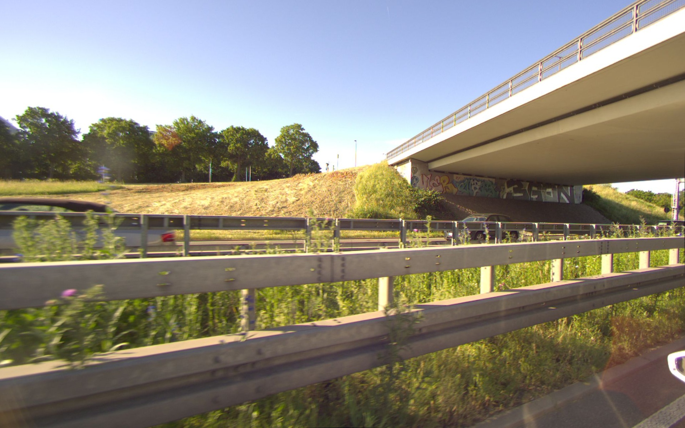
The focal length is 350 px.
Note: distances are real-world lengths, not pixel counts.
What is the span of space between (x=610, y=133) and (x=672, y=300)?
50.9 ft

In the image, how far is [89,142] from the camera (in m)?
70.5

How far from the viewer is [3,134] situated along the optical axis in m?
66.3

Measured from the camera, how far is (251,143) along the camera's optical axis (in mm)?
69675

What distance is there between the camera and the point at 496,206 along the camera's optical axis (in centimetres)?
3838

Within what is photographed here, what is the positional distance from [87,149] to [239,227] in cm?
7657

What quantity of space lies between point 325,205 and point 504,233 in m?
20.3

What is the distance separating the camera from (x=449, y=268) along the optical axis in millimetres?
2934

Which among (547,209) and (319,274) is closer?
(319,274)

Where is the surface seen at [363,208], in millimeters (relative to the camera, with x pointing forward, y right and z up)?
(25733, 1314, 547)

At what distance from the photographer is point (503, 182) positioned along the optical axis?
43214 millimetres

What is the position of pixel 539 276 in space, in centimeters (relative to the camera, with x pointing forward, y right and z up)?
(527, 292, -87)

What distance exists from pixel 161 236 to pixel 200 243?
0.61m

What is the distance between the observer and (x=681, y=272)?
5725 millimetres

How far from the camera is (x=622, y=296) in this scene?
435 cm

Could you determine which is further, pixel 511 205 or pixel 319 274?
pixel 511 205

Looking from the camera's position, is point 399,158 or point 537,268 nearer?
point 537,268

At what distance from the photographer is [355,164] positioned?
1771 inches

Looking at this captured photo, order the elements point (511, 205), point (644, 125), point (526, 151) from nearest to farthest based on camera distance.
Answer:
point (644, 125) → point (526, 151) → point (511, 205)

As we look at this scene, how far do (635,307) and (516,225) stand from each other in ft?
11.6

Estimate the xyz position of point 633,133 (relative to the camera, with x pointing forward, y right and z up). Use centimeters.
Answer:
(1741, 1427, 396)

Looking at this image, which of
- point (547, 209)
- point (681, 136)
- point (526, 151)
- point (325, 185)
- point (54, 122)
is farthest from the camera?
point (54, 122)

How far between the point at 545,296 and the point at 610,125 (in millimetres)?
16855
